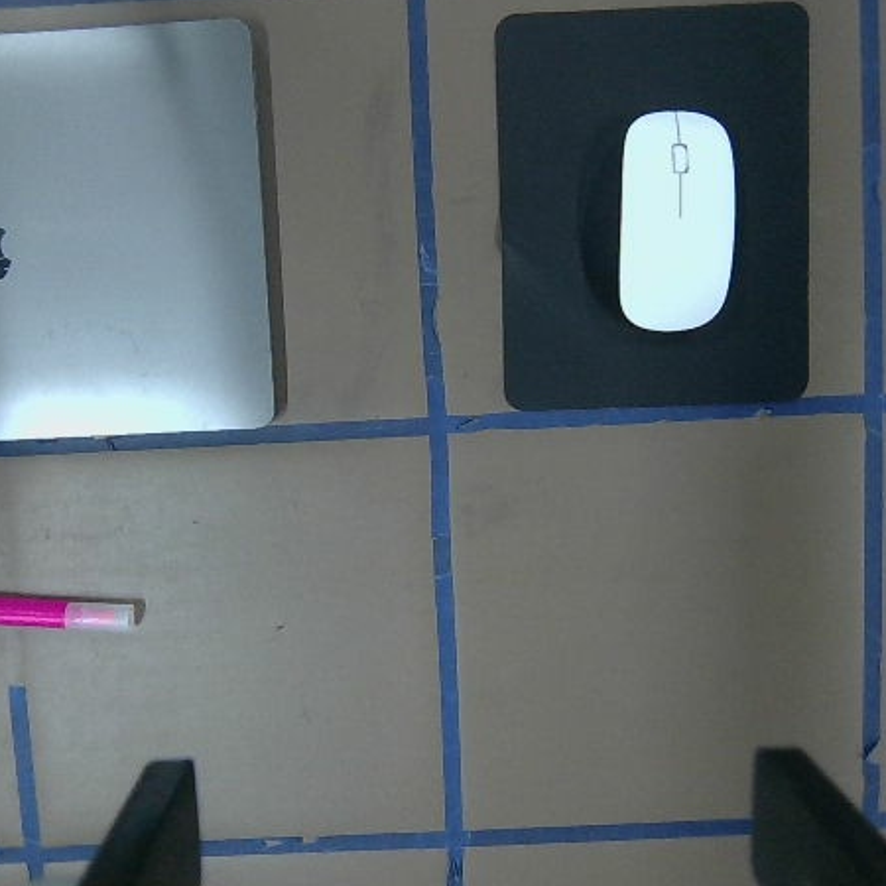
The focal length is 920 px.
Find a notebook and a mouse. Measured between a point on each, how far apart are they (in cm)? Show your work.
Notebook: at (18, 249), depth ~ 49.4 cm
Mouse: at (676, 158), depth ~ 46.7 cm
Offset across the image ~ 34.9 cm
Depth offset = 49.4 - 46.7 = 2.7 cm
Distance = sqrt(offset across the image**2 + depth offset**2) = sqrt(34.9**2 + 2.7**2) = 35.0 cm
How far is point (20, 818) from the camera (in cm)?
53.6
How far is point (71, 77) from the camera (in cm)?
48.4
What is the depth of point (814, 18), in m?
0.479
